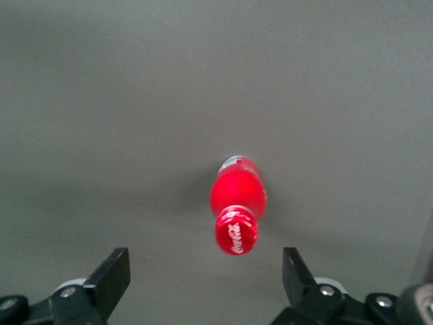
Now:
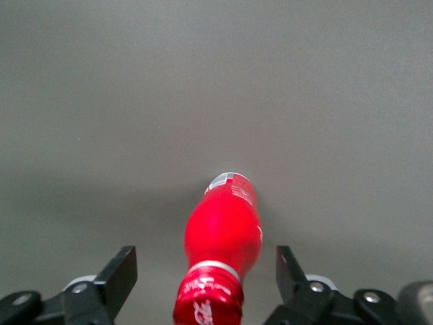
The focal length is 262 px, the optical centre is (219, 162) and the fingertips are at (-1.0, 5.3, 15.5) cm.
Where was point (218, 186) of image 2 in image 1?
[231, 165]
